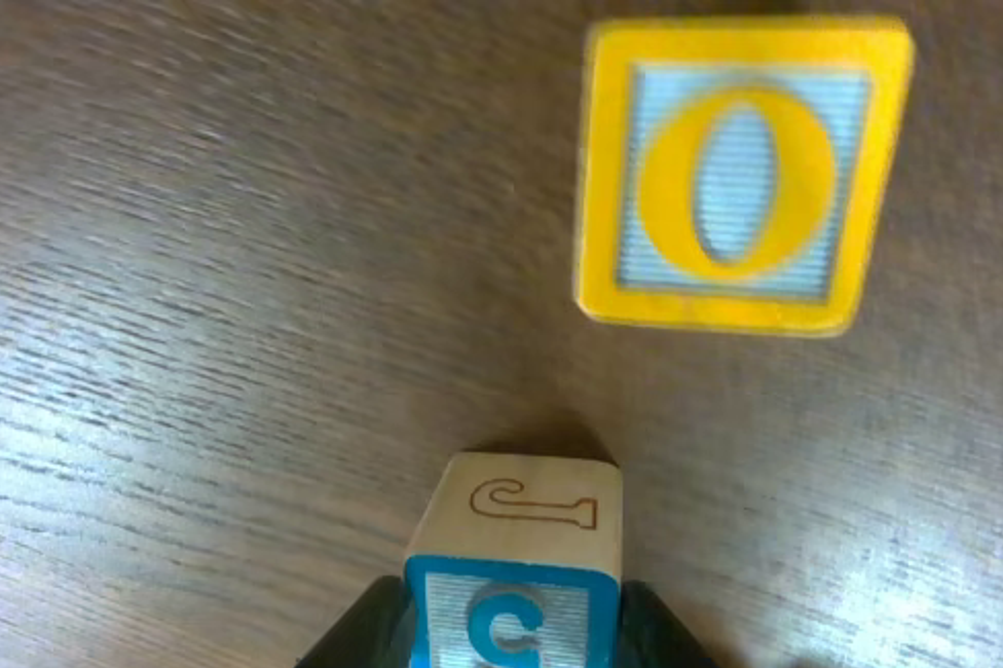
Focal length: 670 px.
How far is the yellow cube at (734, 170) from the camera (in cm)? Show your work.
Actual size ≈ 3.0 cm
Opposite edges: (583, 162), (885, 179)
Size in the image = √((885 - 583)² + (179 - 162)²) = 302 px
Depth = focal length × actual size / size in the image = 670 × 3.0 / 302 = 6.7 cm
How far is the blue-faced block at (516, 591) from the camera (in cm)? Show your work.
Actual size ≈ 2.9 cm
Opposite edges: (410, 584), (617, 599)
Size in the image = √((617 - 410)² + (599 - 584)²) = 208 px
Depth = focal length × actual size / size in the image = 670 × 2.9 / 208 = 9.3 cm
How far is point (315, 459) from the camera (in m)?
0.126
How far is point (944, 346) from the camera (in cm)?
10.0
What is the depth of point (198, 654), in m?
0.149
